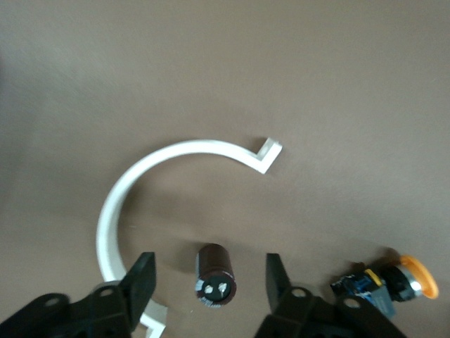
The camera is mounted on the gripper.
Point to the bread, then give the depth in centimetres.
not in frame

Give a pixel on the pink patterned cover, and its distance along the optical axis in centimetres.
not visible

Give the pixel coordinates of the capacitor.
(215, 274)

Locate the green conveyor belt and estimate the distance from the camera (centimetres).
not in frame

